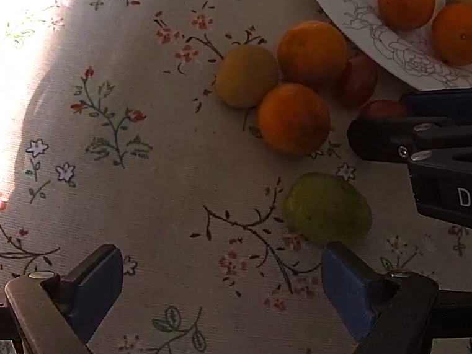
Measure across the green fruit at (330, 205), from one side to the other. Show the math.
Actual span ≈ 2.7 cm
Edges: (313, 241), (343, 181)
Span in the image = √((343 - 313)² + (241 - 181)²) = 67 px
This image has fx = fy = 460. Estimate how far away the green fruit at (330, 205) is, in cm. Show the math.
Depth = focal length · actual span / span in the image = 460 · 2.7 / 67 = 18.5 cm
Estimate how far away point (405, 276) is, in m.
0.102
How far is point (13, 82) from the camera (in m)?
0.206
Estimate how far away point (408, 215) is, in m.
0.198
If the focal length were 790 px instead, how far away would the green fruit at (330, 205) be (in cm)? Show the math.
Depth = focal length · actual span / span in the image = 790 · 2.7 / 67 = 31.8 cm
